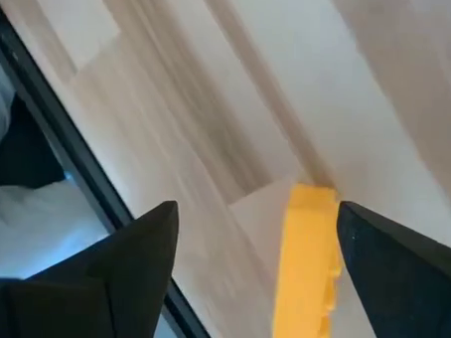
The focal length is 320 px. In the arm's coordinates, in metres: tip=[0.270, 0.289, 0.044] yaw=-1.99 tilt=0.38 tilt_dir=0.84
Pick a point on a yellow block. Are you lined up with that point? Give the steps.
Yellow block: at (306, 258)
Spot straight below the gripper: (286, 179)
Error right in the image ≈ 0.014 m
Error up in the image ≈ -0.020 m
Image right, in the arm's axes = (cos(yaw), sin(yaw)) = (cos(-1.99), sin(-1.99)) = (-0.407, -0.913)
Image up, in the arm's axes = (-sin(yaw), cos(yaw)) = (0.913, -0.407)
Move = error right * image right + error up * image up = 0.014 * (-0.407, -0.913) + (-0.020) * (0.913, -0.407) = (-0.024, -0.005) m
Goal = tip + move = (0.270, 0.289) + (-0.024, -0.005) = (0.246, 0.284) m
Length of the move = sqrt((-0.024)^2 + (-0.005)^2) = 0.025 m
Lined up (within 0.02 m)? 0.025 >= 0.02, so no
